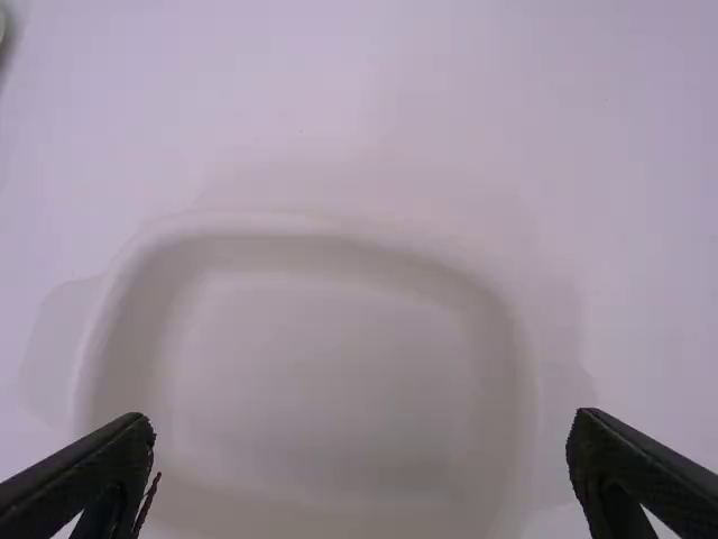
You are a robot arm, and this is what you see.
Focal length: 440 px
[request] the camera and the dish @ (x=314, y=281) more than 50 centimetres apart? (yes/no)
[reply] no
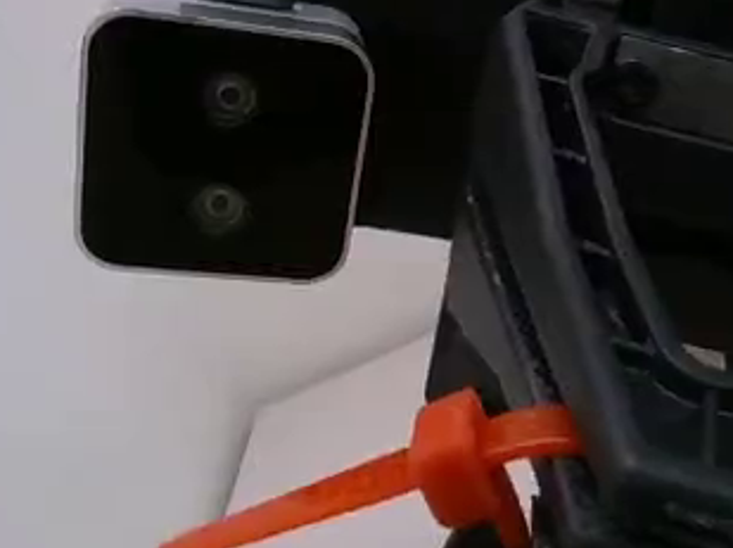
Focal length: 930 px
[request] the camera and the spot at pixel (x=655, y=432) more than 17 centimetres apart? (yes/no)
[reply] no
